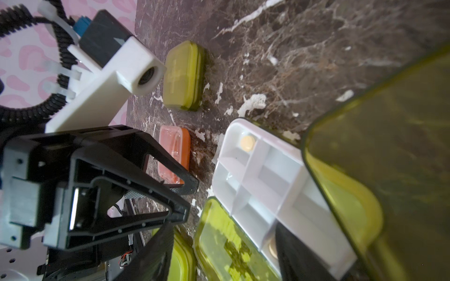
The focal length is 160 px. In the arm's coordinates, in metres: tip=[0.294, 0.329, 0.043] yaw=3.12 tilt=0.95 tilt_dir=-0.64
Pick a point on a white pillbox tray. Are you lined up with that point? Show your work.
White pillbox tray: at (247, 176)
Where the gripper would land if lowered vertically: (245, 220)
Gap right in the picture ≈ -0.001 m
Gap up in the picture ≈ 0.028 m
Picture right, in the arm's axes = (cos(yaw), sin(yaw)) = (cos(3.12), sin(3.12)) = (-1.000, 0.022)
Picture up, in the arm's axes = (-sin(yaw), cos(yaw)) = (-0.022, -1.000)
Move = gap right × picture right + gap up × picture up = -0.001 × (-1.000, 0.022) + 0.028 × (-0.022, -1.000) = (0.000, -0.028) m
Goal = tip + move = (0.294, 0.329) + (0.000, -0.028) = (0.294, 0.301) m
Length of the move = √(0.000² + (-0.028)²) = 0.028 m
Lined up (within 0.02 m)? 0.028 ≥ 0.02, so no
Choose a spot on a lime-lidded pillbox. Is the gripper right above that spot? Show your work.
Lime-lidded pillbox: at (185, 60)
Where the gripper would land if lowered vertically: (245, 220)
Gap right in the picture ≈ -0.082 m
Gap up in the picture ≈ 0.134 m
Picture right, in the arm's axes = (cos(yaw), sin(yaw)) = (cos(3.12), sin(3.12)) = (-1.000, 0.022)
Picture up, in the arm's axes = (-sin(yaw), cos(yaw)) = (-0.022, -1.000)
Move = gap right × picture right + gap up × picture up = -0.082 × (-1.000, 0.022) + 0.134 × (-0.022, -1.000) = (0.079, -0.136) m
Goal = tip + move = (0.294, 0.329) + (0.079, -0.136) = (0.373, 0.193) m
Length of the move = √(0.079² + (-0.136)²) = 0.157 m
Lined up (within 0.02 m)? 0.157 ≥ 0.02, so no
